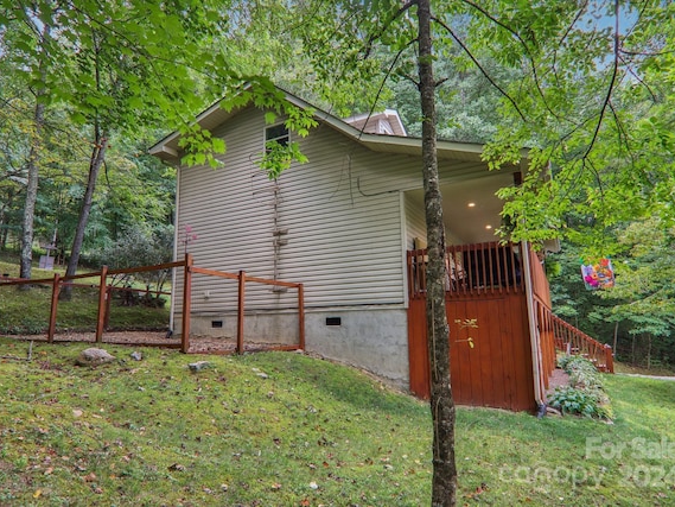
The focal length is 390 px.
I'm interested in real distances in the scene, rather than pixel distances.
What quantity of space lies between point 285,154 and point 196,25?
2.27 meters

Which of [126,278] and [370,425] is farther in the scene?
[126,278]

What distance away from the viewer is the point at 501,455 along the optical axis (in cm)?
463

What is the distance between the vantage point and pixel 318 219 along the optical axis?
356 inches

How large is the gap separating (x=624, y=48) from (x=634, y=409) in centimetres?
745

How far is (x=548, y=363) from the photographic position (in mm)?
9398

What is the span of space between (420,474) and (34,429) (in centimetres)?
352

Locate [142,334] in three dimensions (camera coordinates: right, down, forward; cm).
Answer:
(-517, 214, 1010)

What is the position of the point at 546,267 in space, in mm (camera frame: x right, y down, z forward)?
(6548, 448, 12262)

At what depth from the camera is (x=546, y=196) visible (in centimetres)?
573

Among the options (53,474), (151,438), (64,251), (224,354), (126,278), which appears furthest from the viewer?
(64,251)

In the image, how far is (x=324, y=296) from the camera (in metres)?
8.69

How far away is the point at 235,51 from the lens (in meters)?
9.09

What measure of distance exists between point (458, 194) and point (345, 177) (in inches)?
104

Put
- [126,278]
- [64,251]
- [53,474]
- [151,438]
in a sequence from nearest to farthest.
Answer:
1. [53,474]
2. [151,438]
3. [126,278]
4. [64,251]

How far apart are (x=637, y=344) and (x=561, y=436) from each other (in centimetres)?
2239

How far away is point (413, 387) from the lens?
24.9 feet

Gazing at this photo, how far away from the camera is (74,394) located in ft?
14.8

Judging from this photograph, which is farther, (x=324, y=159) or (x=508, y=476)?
(x=324, y=159)

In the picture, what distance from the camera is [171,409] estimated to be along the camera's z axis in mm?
4516

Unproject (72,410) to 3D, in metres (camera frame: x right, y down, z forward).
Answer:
(-2.77, 1.64, 3.96)

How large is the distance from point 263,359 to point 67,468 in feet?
14.1

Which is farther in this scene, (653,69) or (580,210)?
(580,210)
